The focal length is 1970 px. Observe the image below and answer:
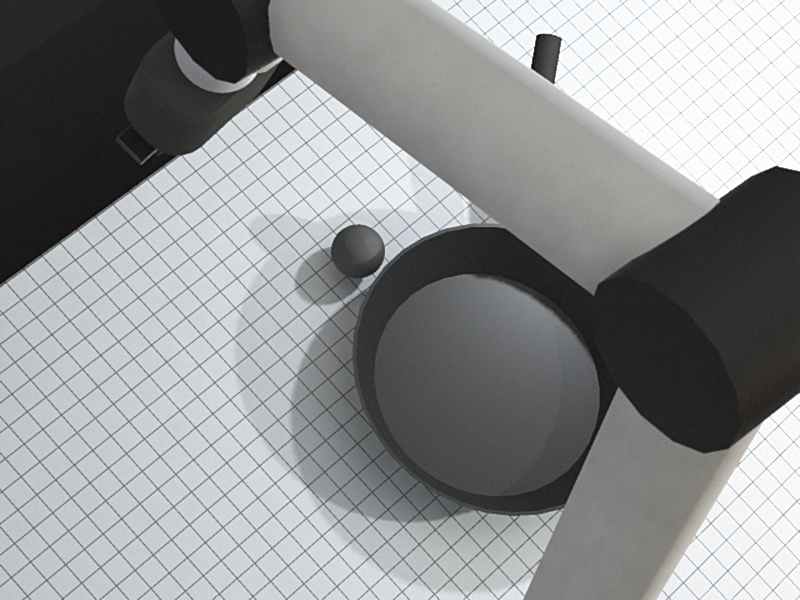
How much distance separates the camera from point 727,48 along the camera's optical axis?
1.74 metres

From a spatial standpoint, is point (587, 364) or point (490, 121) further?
point (587, 364)

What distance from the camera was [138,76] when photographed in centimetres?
113.7

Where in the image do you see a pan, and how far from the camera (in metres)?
[483, 364], 1.564 metres

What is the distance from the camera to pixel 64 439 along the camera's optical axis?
1.46 meters

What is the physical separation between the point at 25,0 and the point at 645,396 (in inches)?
34.46

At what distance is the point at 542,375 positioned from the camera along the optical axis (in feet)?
5.16

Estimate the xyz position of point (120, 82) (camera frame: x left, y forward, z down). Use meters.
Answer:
(0.274, 1.929, -0.213)

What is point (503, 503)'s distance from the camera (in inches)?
59.23

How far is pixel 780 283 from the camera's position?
81.8cm

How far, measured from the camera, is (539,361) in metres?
1.58

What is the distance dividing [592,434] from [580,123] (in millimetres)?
701

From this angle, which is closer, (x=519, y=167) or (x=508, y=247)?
(x=519, y=167)

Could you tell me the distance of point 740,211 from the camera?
841 millimetres

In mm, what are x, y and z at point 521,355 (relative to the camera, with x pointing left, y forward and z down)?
(-97, 1575, 44)

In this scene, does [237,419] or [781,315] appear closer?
[781,315]

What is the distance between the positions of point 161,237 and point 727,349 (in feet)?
2.65

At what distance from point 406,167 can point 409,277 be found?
0.11m
